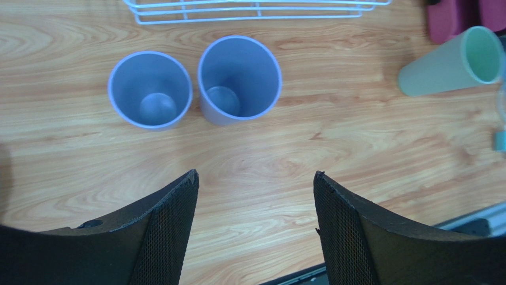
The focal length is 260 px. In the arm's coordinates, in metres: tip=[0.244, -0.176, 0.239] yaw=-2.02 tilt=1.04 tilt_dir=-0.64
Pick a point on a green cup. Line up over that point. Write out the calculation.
Green cup: pixel (464, 64)
Spot straight below the gripper: (206, 178)
Offset right in the image ≈ 0.345 m
Offset up in the image ≈ 0.165 m
Image right, in the arm's axes = (cos(yaw), sin(yaw)) = (cos(-2.02), sin(-2.02)) = (-0.434, -0.901)
Image up, in the arm's axes = (-sin(yaw), cos(yaw)) = (0.901, -0.434)
Move = offset right × image right + offset up × image up = 0.345 × (-0.434, -0.901) + 0.165 × (0.901, -0.434) = (-0.001, -0.382) m
Goal = tip + move = (0.244, -0.176) + (-0.001, -0.382) = (0.243, -0.558) m
Length of the move = √((-0.001)² + (-0.382)²) = 0.382 m
Lined up to begin with (within 0.02 m)? 0.382 ≥ 0.02, so no
